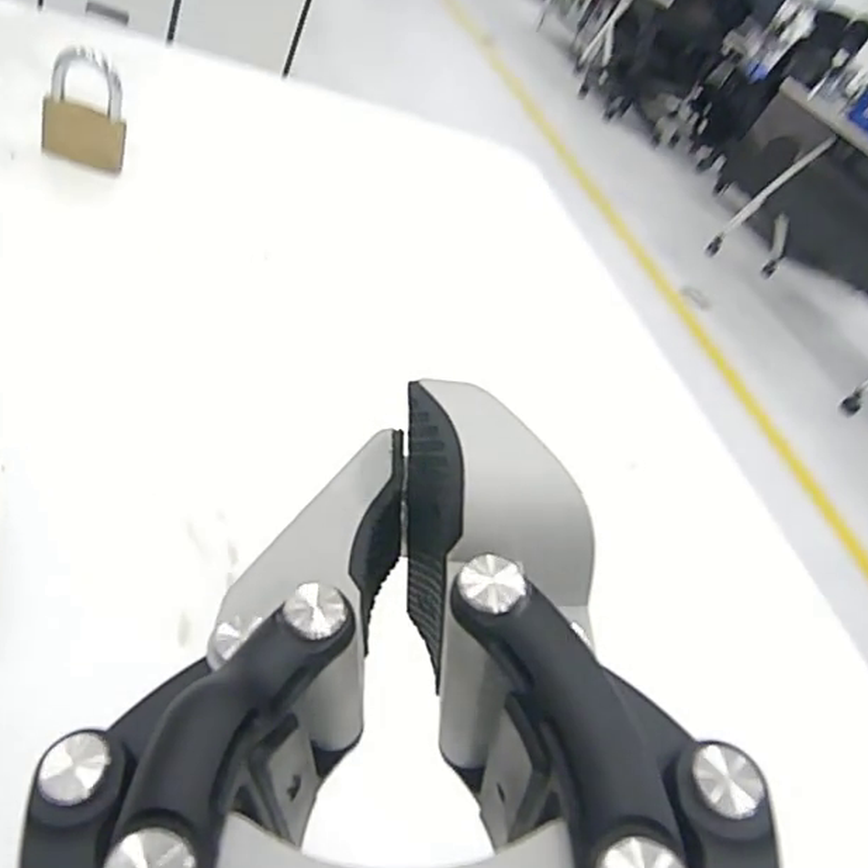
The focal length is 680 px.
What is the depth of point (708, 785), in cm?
7.0
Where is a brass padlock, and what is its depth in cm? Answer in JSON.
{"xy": [78, 132], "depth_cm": 38.9}
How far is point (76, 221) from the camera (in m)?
0.364
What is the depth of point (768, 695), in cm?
29.5
